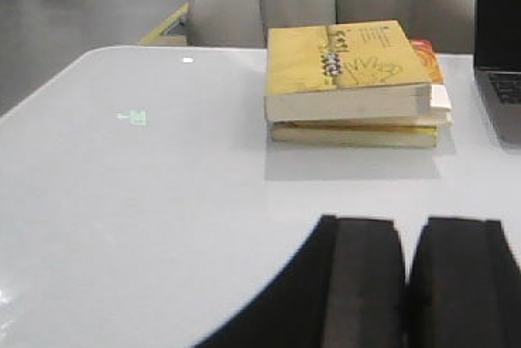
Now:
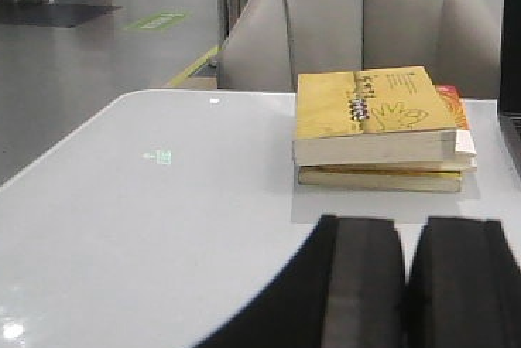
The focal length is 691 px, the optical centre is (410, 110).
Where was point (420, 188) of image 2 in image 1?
[395, 144]
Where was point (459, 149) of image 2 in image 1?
[434, 104]
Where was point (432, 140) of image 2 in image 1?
[407, 95]
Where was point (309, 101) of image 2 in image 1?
[281, 56]
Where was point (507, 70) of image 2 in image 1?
[482, 23]
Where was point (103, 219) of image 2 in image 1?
[71, 180]
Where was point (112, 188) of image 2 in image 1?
[79, 149]
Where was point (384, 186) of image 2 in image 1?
[359, 142]
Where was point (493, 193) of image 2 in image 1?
[469, 147]
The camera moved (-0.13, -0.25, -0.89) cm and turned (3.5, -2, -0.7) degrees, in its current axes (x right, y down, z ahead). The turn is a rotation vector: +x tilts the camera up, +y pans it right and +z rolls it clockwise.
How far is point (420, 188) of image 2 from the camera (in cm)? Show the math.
Match in image 1: (395, 144)
Lens distortion: small
Without the rotation = (395, 144) rotated by (-3.5, 2, 0.7) degrees = (418, 186)
Parallax in x = 418 - 420 = -2 px, too small to triangulate
Depth ~ 64.6 cm
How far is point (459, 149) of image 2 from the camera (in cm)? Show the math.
Match in image 1: (434, 104)
Lens distortion: small
Without the rotation = (434, 104) rotated by (-3.5, 2, 0.7) degrees = (458, 147)
Parallax in y = 147 - 149 = -2 px, too small to triangulate
Depth ~ 65.1 cm
